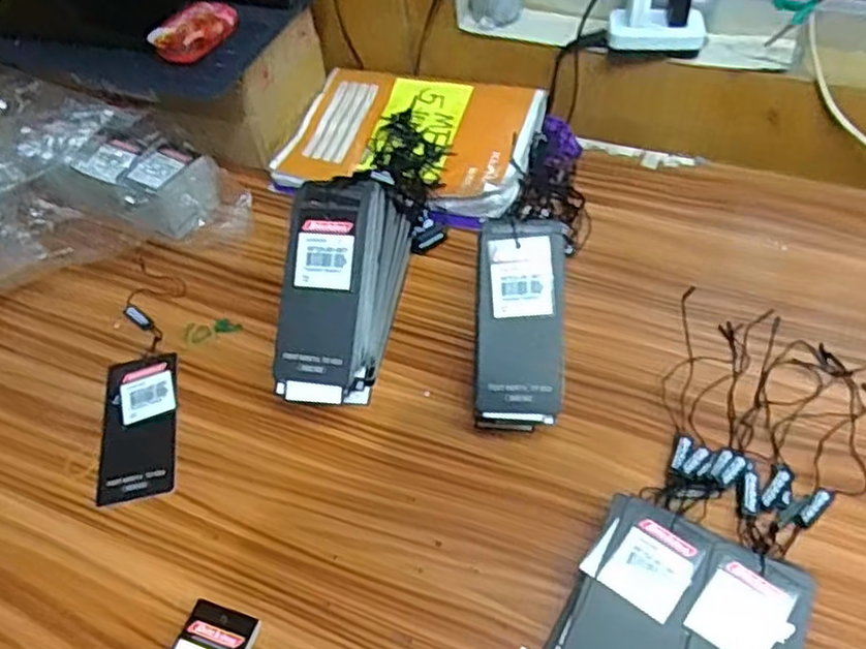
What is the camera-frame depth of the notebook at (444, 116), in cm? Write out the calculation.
Edge pixels: (297, 128), (527, 165)
Actual size across the view ≈ 19.9 cm
Apparent size = √((527 − 297)² + (165 − 128)²) = 233 px
Focal length ≈ 730 px
Distance = focal length × actual size ÷ apparent size = 730 × 19.9 ÷ 233 = 62.3 cm
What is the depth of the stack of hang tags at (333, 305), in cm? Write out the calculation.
Edge pixels: (360, 177), (332, 405)
Actual size across the view ≈ 14.9 cm
Apparent size = √((360 − 332)² + (405 − 177)²) = 230 px
Distance = focal length × actual size ÷ apparent size = 730 × 14.9 ÷ 230 = 47.3 cm
